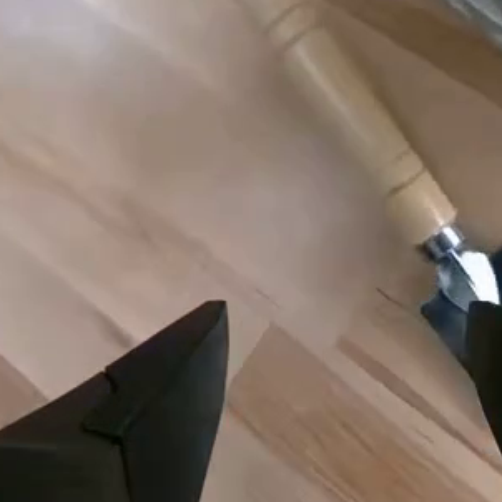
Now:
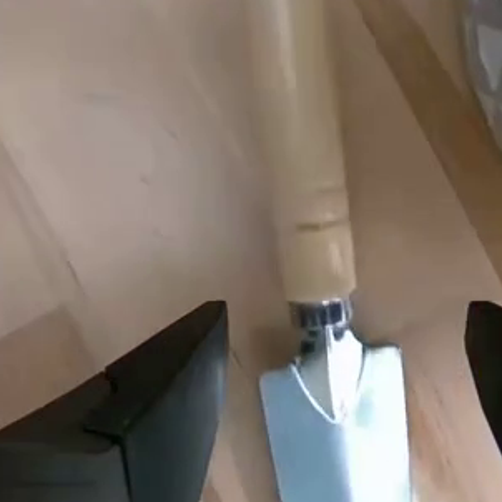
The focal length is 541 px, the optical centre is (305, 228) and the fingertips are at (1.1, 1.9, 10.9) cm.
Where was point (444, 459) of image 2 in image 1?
out of view
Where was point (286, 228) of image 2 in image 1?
[385, 195]
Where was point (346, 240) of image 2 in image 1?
[430, 183]
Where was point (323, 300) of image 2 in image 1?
[434, 234]
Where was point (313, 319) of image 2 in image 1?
[436, 252]
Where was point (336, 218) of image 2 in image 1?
[415, 173]
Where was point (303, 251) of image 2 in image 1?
[403, 206]
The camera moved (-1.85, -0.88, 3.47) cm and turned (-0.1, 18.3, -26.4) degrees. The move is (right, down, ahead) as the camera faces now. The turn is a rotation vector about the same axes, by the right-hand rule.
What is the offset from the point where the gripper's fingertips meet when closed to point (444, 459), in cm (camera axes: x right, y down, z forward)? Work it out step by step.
In image 1: out of view, so can't triangulate
Depth by eye ≈ 12.7 cm
Right of the camera = (x - centre x) × depth / focal length = (444 - 305) × 12.7 / 541 = 3.3 cm
Down from the camera = (y - centre y) × depth / focal length = (459 - 228) × 12.7 / 541 = 5.4 cm
From the fingertips = (right, down, depth) - fingertips = (3.3, 5.4, 12.7) - (1.1, 1.9, 10.9) = (2.2, 3.5, 1.8) cm
Between the fingers? no
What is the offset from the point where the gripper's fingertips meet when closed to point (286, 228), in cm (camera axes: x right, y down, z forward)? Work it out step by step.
In image 1: (385, 195)
Lens distortion: small
With the camera's turn undone = (385, 195) rotated by (0.1, -18.3, 26.4) degrees = (223, 194)
Shift in x = 223 - 286 = -63 px
Pixels from centre = 223 - 305 = -82 px
Depth = (focal length × move right - pixels from centre × move ahead) / shift = (541 × (-1.85) - (-82) × 3.47) / (-63) = (-1000.85 - (-284.54)) / (-63) = -716.31 / (-63) = 11.4 cm
Right of the camera = (x - centre x) × depth / focal length = (286 - 305) × 11.4 / 541 = -0.4 cm
Down from the camera = (y - centre y) × depth / focal length = (228 - 228) × 11.4 / 541 = 0.0 cm
From the fingertips = (right, down, depth) - fingertips = (-0.4, 0.0, 11.4) - (1.1, 1.9, 10.9) = (-1.5, -1.9, 0.5) cm
Between the fingers? maybe
